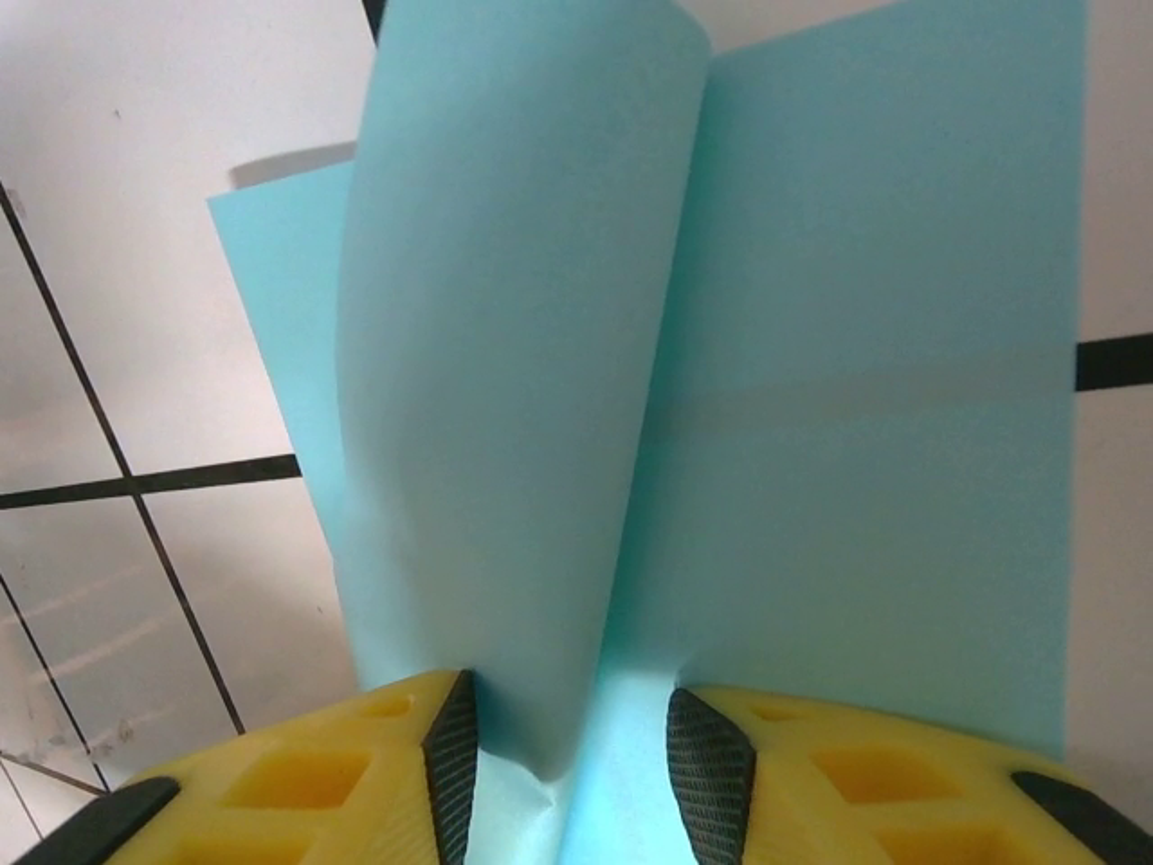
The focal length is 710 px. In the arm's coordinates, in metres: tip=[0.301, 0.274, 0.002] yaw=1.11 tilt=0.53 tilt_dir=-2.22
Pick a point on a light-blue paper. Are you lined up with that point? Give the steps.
Light-blue paper: at (847, 532)
Going straight down, the gripper lands at: (591, 702)
Error right in the picture ≈ 0.029 m
Error up in the picture ≈ 0.033 m
Picture right, in the arm's axes = (cos(yaw), sin(yaw)) = (cos(1.11), sin(1.11)) = (0.445, 0.896)
Picture up, in the arm's axes = (-sin(yaw), cos(yaw)) = (-0.896, 0.445)
Move = error right · picture right + error up · picture up = 0.029 · (0.445, 0.896) + 0.033 · (-0.896, 0.445) = (-0.017, 0.041) m
New position = tip + move = (0.301, 0.274) + (-0.017, 0.041) = (0.284, 0.315) m
Distance to move = √((-0.017)² + 0.041²) = 0.044 m
Lined up (within 0.02 m)? 0.044 ≥ 0.02, so no
